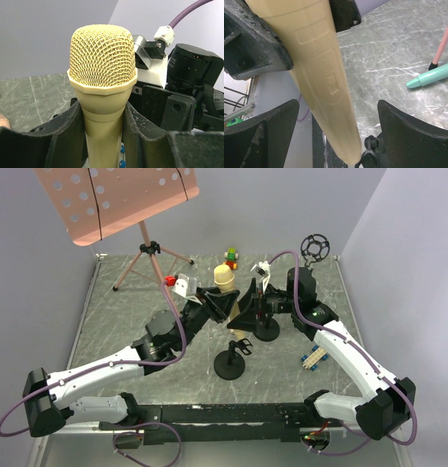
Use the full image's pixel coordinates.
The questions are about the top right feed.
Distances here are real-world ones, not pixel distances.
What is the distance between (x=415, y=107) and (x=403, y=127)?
1.186 feet

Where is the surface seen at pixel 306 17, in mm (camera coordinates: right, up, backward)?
(-13, 31, -71)

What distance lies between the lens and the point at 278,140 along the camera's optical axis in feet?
0.34

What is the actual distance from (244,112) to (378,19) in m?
0.82

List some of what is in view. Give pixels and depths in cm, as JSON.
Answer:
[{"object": "black stand clip", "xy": [370, 146], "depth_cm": 22.8}]

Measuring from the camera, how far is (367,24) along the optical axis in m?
0.65

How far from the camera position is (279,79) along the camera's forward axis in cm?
82.9

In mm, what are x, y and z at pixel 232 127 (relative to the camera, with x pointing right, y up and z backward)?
(-53, -22, -79)

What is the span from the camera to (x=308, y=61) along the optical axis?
8.2cm

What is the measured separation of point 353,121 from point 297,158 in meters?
0.48

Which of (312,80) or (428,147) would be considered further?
(312,80)

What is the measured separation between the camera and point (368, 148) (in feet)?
0.75

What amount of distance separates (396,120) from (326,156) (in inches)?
16.90

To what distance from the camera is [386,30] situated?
57.5cm

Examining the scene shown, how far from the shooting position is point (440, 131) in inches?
2.69

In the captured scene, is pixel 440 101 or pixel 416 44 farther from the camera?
pixel 416 44

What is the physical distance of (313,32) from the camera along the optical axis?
0.07m

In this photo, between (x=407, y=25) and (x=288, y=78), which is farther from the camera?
(x=288, y=78)
